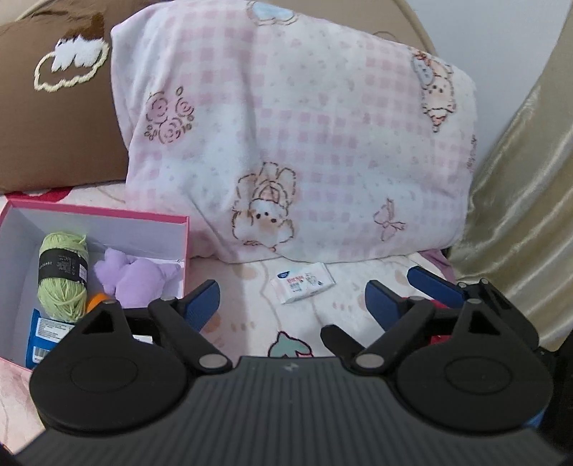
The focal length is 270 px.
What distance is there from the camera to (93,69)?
0.261 meters

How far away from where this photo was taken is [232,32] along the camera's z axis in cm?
27.1

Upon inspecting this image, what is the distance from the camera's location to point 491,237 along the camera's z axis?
2.269ft

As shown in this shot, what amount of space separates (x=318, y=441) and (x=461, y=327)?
2.56 inches

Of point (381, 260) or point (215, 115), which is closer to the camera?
point (215, 115)

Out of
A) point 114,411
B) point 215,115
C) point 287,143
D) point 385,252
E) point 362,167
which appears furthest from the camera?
point 385,252

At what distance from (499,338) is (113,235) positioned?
38.4 centimetres

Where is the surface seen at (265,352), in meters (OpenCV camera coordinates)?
(-0.032, 0.174, 0.332)

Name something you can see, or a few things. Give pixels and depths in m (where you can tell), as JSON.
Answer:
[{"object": "white tissue pack", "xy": [303, 283], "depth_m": 0.393}, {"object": "brown cushion", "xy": [53, 107]}, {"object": "purple plush", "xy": [138, 277], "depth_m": 0.301}, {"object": "sheet", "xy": [250, 315], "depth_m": 0.359}, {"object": "pink box", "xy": [150, 215], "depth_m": 0.286}, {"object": "green yarn ball", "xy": [62, 276], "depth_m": 0.230}]

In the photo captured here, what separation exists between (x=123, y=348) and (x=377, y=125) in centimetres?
40.4

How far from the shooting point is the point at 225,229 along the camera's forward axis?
36.2cm

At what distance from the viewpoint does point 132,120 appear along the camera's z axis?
0.310 meters

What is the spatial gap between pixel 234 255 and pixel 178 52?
293 millimetres

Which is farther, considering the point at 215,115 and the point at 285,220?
the point at 285,220

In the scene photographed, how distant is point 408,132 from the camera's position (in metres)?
0.386

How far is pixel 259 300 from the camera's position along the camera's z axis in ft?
1.238

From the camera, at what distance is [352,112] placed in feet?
1.169

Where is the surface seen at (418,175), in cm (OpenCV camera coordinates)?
(22.2, -8.3, 42.1)
